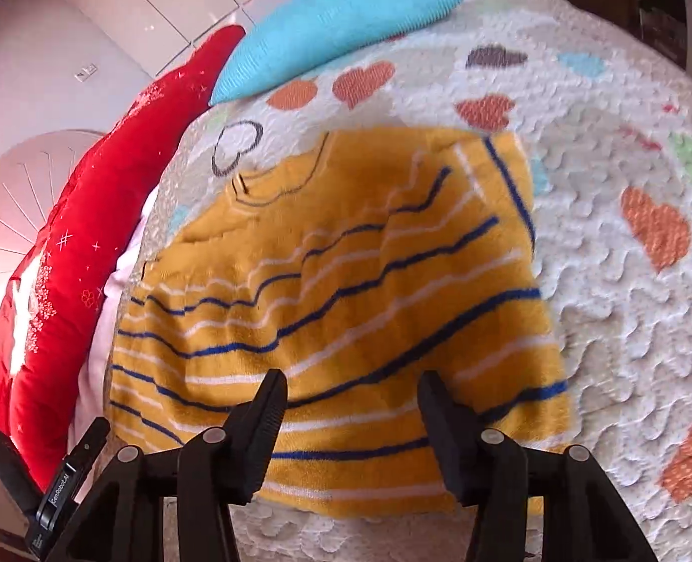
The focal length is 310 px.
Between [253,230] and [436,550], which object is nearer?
[436,550]

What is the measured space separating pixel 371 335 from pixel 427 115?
22.8 cm

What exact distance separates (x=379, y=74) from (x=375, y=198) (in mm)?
247

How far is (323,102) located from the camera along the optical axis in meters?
0.36

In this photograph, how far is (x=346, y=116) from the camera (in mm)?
318

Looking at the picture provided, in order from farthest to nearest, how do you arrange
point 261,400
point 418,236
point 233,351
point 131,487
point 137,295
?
point 137,295
point 233,351
point 418,236
point 261,400
point 131,487

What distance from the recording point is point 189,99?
24.28 inches

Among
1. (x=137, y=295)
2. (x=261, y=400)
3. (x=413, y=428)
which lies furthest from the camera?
(x=137, y=295)

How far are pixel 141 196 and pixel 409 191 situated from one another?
61.7cm

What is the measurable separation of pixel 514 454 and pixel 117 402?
14.24 inches

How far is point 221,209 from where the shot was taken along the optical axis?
0.33 meters

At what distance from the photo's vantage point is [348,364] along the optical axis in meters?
0.14

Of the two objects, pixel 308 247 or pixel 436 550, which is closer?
pixel 436 550

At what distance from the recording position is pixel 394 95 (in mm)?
296

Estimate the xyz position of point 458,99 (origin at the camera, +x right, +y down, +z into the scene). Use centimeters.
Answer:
(10.9, -18.0, 24.9)

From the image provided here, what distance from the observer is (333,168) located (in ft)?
0.79

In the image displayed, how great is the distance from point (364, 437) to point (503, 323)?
77 mm

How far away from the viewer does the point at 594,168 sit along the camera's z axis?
153 mm

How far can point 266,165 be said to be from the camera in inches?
13.73

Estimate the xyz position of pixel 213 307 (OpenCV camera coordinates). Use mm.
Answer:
(-99, 19, 213)

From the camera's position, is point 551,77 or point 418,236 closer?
point 418,236

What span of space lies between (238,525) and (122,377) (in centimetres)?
20.4

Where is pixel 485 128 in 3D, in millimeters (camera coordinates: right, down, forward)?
(117, -131, 218)
